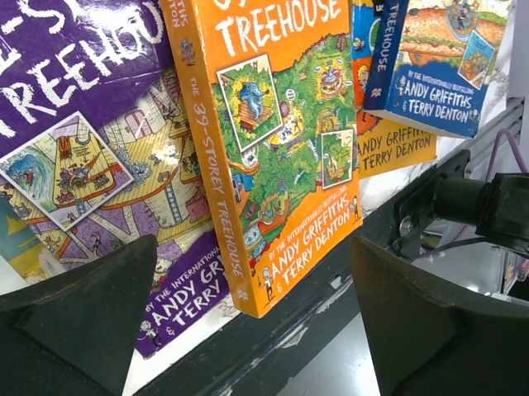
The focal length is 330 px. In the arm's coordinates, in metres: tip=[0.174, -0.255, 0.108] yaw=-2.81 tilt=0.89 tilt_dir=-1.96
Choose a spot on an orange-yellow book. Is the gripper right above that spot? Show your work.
Orange-yellow book: at (263, 66)
Spot straight below the gripper: (224, 229)
Offset right in the image ≈ 0.026 m
Offset up in the image ≈ 0.081 m
Image right, in the arm's axes = (cos(yaw), sin(yaw)) = (cos(-2.81), sin(-2.81)) = (-0.946, -0.326)
Image up, in the arm's axes = (-sin(yaw), cos(yaw)) = (0.326, -0.946)
Move = offset right × image right + offset up × image up = 0.026 × (-0.946, -0.326) + 0.081 × (0.326, -0.946) = (0.002, -0.085) m
Goal = tip + move = (0.174, -0.255) + (0.002, -0.085) = (0.176, -0.340) m
Distance to move = √(0.002² + (-0.085)²) = 0.085 m
Lined up (within 0.02 m)? 0.085 ≥ 0.02, so no
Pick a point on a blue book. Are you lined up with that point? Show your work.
Blue book: at (436, 49)
Spot straight below the gripper: (224, 229)
Offset right in the image ≈ 0.192 m
Offset up in the image ≈ 0.108 m
Image right, in the arm's axes = (cos(yaw), sin(yaw)) = (cos(-2.81), sin(-2.81)) = (-0.946, -0.326)
Image up, in the arm's axes = (-sin(yaw), cos(yaw)) = (0.326, -0.946)
Move = offset right × image right + offset up × image up = 0.192 × (-0.946, -0.326) + 0.108 × (0.326, -0.946) = (-0.146, -0.165) m
Goal = tip + move = (0.174, -0.255) + (-0.146, -0.165) = (0.028, -0.420) m
Distance to move = √((-0.146)² + (-0.165)²) = 0.220 m
Lined up (within 0.02 m)? 0.220 ≥ 0.02, so no
